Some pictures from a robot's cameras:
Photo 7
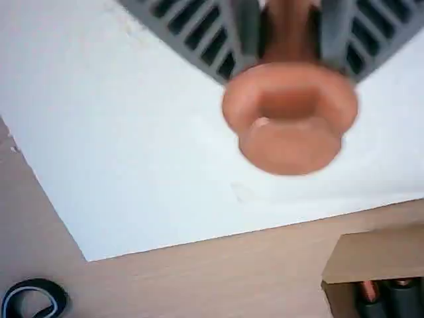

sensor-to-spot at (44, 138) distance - 268 mm.
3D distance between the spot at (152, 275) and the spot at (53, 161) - 131 mm.
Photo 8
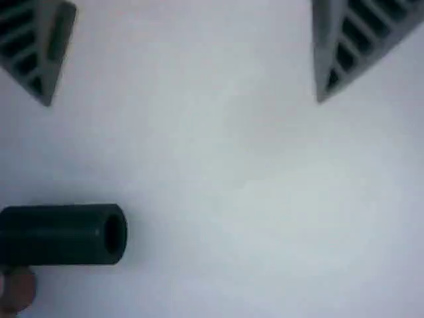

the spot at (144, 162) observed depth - 170 mm.
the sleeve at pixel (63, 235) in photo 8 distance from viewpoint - 135 mm.
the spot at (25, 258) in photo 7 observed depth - 231 mm.
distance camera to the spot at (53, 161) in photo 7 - 264 mm.
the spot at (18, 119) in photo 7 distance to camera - 264 mm.
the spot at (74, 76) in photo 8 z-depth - 175 mm.
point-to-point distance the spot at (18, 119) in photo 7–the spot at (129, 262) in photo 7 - 158 mm.
